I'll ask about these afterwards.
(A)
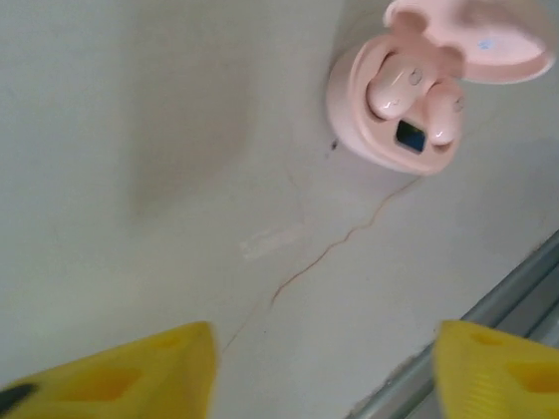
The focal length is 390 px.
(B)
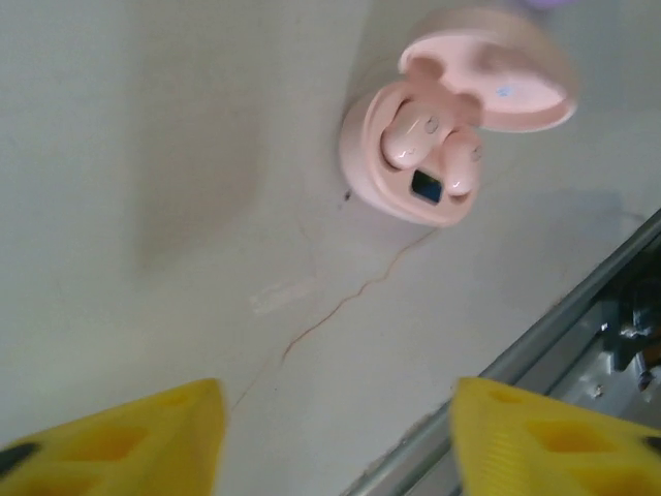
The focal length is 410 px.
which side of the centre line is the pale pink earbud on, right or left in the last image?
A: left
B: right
B
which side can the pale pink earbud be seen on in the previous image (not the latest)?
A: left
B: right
B
